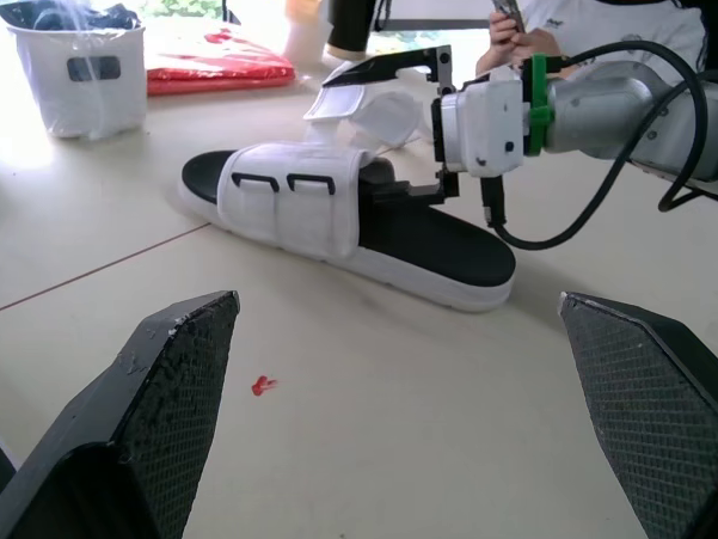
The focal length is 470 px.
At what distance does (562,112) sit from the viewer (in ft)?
0.939

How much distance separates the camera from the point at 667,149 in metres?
0.274

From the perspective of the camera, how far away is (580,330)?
0.096m

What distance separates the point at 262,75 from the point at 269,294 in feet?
1.332

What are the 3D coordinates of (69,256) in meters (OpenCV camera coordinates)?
(-0.187, -0.009, 0.298)

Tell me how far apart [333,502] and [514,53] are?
0.841 m

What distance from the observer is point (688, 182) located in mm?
274

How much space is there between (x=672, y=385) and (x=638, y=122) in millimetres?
268

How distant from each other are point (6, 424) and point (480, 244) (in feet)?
0.998

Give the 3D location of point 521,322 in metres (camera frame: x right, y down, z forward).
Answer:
(0.113, 0.036, 0.323)

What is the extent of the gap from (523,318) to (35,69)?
0.427m

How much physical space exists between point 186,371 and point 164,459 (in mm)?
13

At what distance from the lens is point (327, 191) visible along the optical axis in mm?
301

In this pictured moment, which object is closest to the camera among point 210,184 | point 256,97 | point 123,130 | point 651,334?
point 651,334

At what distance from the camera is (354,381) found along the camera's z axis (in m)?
0.261

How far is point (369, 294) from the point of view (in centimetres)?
31.9

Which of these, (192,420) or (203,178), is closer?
(192,420)

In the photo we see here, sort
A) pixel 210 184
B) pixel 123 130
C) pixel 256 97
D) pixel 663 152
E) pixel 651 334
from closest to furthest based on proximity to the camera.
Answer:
pixel 651 334 → pixel 663 152 → pixel 210 184 → pixel 123 130 → pixel 256 97

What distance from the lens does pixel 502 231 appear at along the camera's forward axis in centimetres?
32.9

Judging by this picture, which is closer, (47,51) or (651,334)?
(651,334)

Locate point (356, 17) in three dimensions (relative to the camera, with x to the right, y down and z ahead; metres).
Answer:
(-0.004, -0.425, 0.782)

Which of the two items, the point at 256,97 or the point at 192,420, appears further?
the point at 256,97

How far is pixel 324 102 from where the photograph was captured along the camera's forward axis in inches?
13.98
